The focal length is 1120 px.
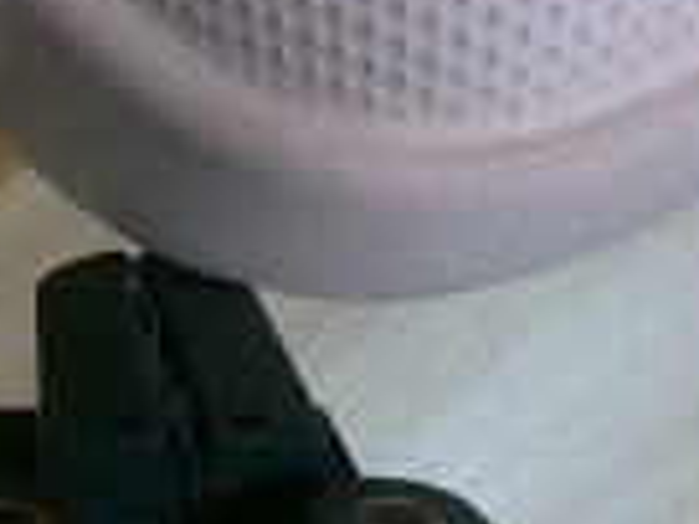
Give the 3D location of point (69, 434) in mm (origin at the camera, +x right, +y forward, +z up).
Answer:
(-22, 85, -13)

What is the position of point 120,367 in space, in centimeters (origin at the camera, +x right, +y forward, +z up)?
(-2.0, 9.7, -0.9)

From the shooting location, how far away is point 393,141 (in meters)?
0.112

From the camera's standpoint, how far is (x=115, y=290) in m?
0.122

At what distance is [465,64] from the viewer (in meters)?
0.112

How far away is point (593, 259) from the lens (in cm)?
32.8

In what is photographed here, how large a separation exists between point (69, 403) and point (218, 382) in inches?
0.51

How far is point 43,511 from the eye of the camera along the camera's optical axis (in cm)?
7.8

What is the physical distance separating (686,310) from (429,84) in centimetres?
23.8

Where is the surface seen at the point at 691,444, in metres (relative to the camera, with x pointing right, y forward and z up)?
(0.088, 0.328, -0.050)

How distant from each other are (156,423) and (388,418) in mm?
223

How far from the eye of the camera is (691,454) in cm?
32.8

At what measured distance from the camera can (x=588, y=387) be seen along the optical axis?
1.060 ft

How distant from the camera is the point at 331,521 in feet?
0.265

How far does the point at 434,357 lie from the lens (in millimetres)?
313
